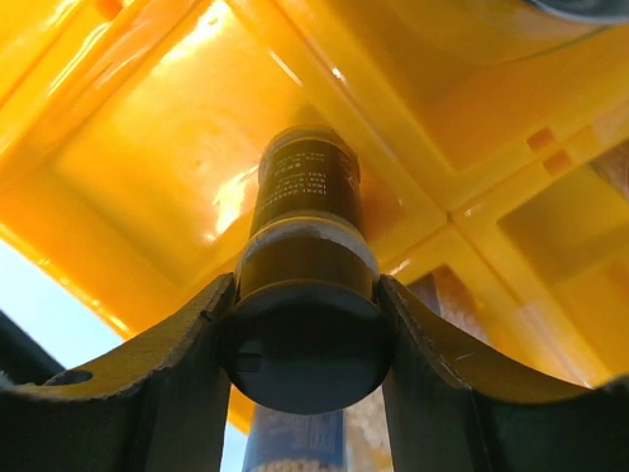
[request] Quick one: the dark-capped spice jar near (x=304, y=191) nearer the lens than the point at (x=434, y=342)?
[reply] no
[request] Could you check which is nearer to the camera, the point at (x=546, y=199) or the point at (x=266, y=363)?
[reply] the point at (x=266, y=363)
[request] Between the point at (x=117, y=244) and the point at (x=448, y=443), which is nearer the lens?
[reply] the point at (x=448, y=443)
